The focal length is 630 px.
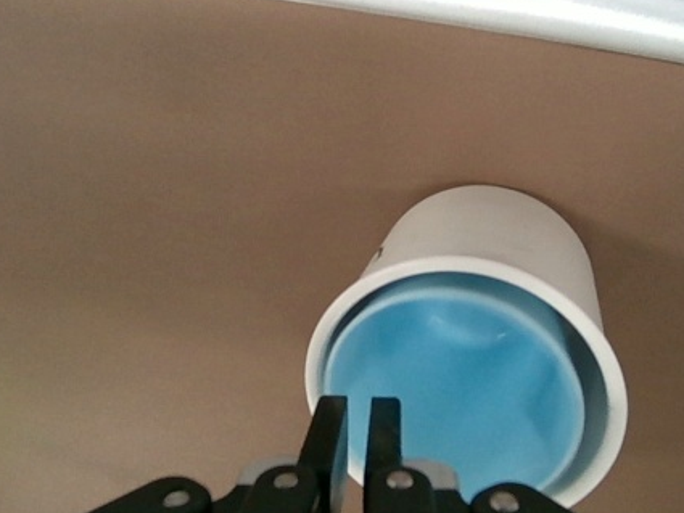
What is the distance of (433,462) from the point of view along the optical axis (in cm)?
13.8

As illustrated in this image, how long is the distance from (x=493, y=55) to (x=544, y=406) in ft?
0.398

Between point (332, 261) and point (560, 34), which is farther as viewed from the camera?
point (332, 261)

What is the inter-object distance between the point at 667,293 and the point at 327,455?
163 mm

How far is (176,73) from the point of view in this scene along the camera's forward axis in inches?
10.14

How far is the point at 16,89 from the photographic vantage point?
0.285 meters

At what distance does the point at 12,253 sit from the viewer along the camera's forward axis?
0.326 metres

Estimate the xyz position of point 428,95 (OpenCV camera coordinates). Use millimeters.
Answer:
(33, -60, 229)

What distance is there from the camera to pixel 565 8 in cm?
19.5

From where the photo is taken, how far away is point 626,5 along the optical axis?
18.9cm

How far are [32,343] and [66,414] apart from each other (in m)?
0.045

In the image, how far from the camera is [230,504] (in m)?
0.122

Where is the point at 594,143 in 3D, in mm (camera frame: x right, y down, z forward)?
(92, -41, 217)

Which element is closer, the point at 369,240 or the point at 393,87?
the point at 393,87

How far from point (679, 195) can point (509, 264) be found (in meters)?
0.092

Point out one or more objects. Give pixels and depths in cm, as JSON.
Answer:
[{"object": "white mug", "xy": [488, 259], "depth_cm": 17.0}, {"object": "blue cup", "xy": [459, 386], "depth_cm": 19.9}]

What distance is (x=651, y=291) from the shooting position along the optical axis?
0.766ft

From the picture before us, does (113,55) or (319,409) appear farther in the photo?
(113,55)
